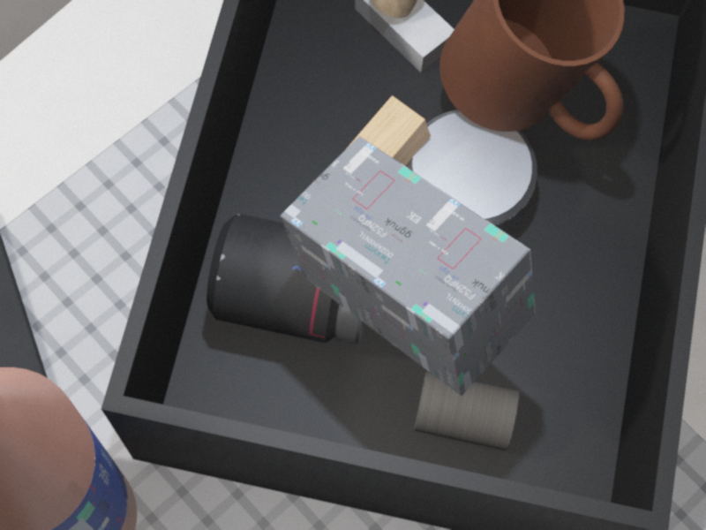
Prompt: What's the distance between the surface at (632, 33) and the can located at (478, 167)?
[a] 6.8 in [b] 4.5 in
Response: a

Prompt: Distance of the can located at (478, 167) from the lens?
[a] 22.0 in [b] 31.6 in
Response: b

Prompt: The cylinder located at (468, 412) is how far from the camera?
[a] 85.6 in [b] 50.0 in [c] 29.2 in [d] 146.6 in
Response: c

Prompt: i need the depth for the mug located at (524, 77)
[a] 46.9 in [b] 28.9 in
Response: b

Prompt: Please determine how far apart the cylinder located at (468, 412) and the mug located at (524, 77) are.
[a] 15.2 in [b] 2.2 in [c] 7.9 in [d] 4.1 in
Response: c

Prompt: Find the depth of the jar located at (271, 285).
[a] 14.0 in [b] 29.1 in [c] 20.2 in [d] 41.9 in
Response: b

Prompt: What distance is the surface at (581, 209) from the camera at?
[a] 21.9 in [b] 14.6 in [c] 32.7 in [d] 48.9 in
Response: c

